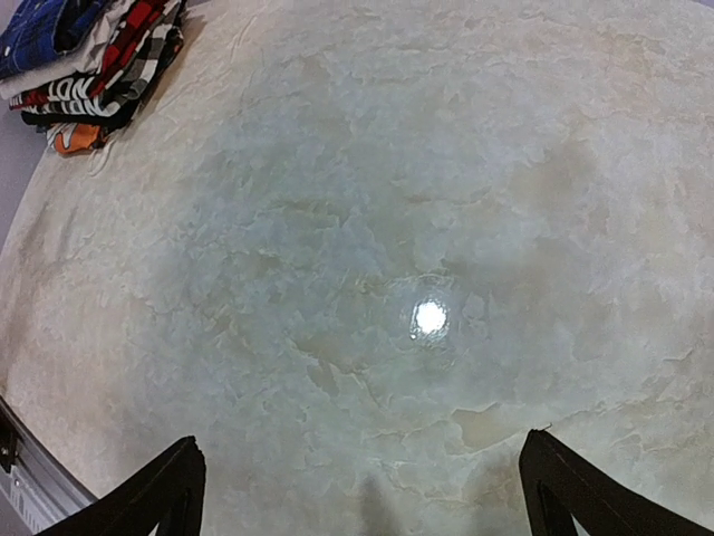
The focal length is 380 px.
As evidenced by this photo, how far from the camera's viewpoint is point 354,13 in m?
0.379

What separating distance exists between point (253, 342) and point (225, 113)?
0.252 meters

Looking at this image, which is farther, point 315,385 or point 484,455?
point 315,385

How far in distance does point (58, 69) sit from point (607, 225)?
59.3 centimetres

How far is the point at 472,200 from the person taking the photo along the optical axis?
0.267 m

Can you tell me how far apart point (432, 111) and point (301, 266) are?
0.557 feet

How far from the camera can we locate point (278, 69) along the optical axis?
0.375 m

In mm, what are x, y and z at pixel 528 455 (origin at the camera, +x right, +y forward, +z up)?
(47, 90, -53)

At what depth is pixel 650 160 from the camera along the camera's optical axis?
0.774ft

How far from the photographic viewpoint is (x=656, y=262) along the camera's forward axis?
0.214 meters

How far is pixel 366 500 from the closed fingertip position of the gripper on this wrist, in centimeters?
16.2

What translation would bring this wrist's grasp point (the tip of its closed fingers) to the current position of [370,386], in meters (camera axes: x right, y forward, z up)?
(0.007, 0.151, -0.027)

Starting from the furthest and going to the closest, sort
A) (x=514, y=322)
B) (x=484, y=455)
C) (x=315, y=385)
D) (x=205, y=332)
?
(x=205, y=332), (x=315, y=385), (x=514, y=322), (x=484, y=455)

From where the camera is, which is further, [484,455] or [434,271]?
[434,271]

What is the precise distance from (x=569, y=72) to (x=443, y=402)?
0.994 ft

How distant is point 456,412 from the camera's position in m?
0.224

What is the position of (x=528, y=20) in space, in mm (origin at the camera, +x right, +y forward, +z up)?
(176, 312, 256)

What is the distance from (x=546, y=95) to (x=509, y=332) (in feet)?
0.675

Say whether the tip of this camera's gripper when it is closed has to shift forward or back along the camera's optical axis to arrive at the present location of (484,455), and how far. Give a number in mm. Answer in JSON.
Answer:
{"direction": "forward", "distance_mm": 117}

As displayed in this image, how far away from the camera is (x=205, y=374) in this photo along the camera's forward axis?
280 millimetres

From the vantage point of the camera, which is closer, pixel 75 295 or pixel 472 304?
pixel 472 304

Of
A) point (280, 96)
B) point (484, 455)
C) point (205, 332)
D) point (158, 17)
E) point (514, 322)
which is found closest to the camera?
point (484, 455)

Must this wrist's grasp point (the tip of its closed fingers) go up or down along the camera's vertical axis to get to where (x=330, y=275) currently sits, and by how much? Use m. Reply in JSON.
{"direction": "up", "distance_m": 0.046}

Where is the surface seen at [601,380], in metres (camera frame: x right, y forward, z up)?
(0.156, 0.203, -0.073)

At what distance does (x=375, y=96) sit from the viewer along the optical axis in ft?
1.064

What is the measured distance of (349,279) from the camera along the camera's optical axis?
273mm

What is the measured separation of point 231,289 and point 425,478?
0.670 ft
